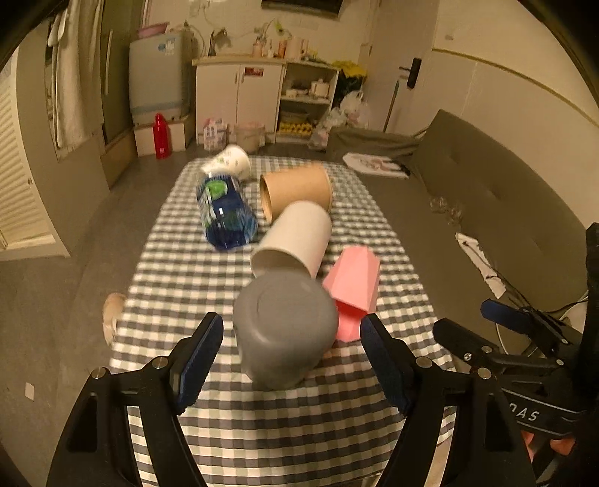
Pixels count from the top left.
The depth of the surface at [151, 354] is 0.185 meters.
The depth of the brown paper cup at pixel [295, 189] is 0.299 meters.
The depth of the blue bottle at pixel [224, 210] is 0.255 meters.
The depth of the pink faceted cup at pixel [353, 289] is 0.204 meters.
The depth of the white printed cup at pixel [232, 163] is 0.360 meters.
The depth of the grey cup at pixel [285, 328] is 0.127 meters.
